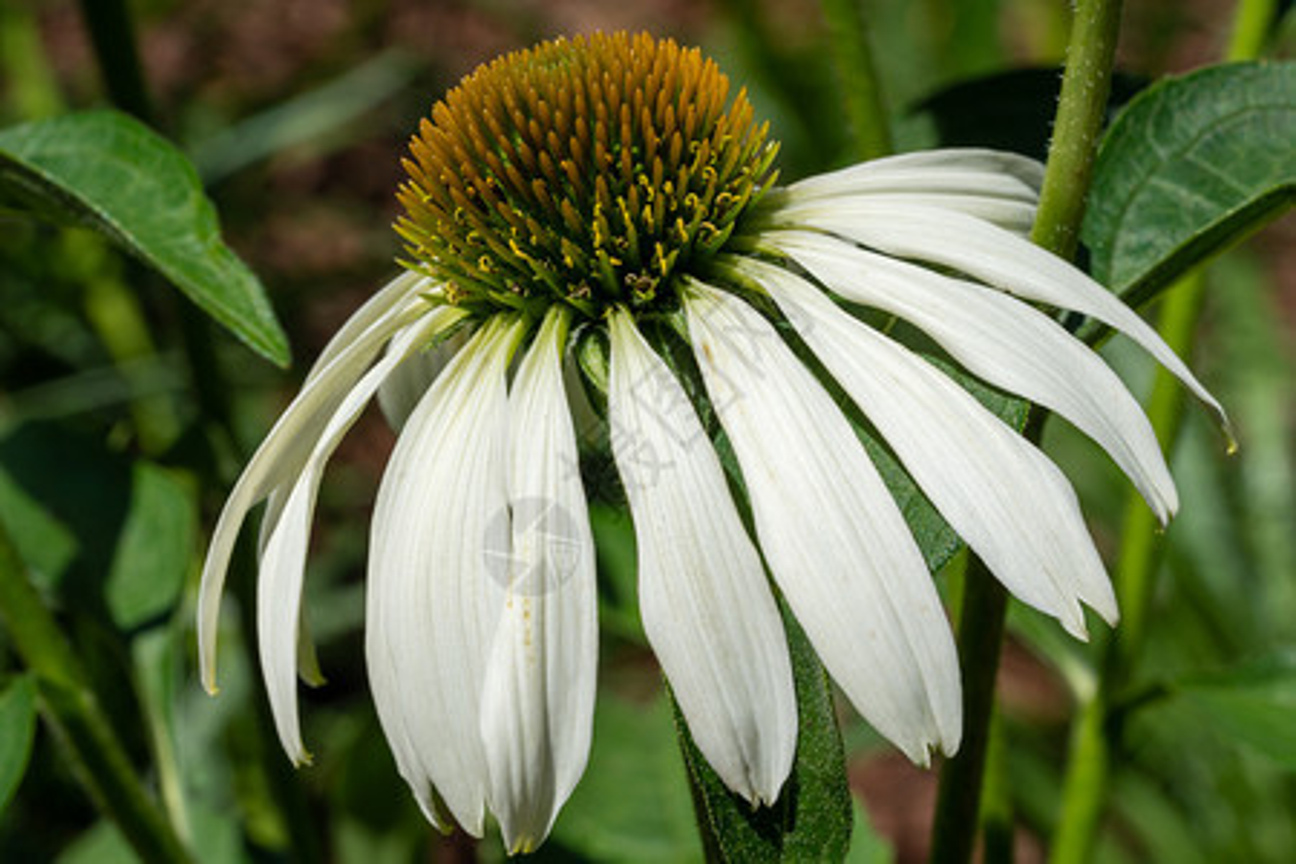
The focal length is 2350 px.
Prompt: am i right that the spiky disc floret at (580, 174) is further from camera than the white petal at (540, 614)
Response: Yes.

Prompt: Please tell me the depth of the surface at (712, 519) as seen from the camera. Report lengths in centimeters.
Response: Roughly 18.1 cm.

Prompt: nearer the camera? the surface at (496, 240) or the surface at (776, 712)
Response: The surface at (776, 712).

